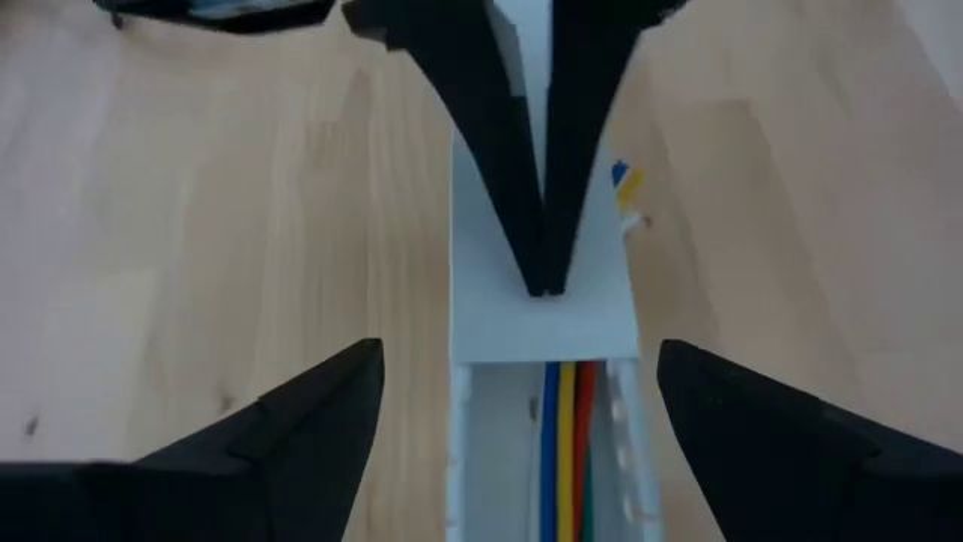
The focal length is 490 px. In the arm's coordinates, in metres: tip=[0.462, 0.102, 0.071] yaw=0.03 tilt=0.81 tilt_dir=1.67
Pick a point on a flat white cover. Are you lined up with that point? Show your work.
Flat white cover: pixel (545, 307)
Going straight down, the gripper lands at: (528, 413)
Offset right in the image: about 0.006 m
Offset up in the image: about 0.019 m
Image right, in the arm's axes = (cos(yaw), sin(yaw)) = (cos(0.03), sin(0.03)) = (1.000, 0.030)
Image up, in the arm's axes = (-sin(yaw), cos(yaw)) = (-0.030, 1.000)
Move = offset right * image right + offset up * image up = 0.006 * (1.000, 0.030) + 0.019 * (-0.030, 1.000) = (0.005, 0.019) m
Target = tip + move = (0.462, 0.102) + (0.005, 0.019) = (0.467, 0.121) m
Distance to move = sqrt(0.005^2 + 0.019^2) = 0.01965 m
Lined up (within 0.02 m)? 0.01965 < 0.02, so yes
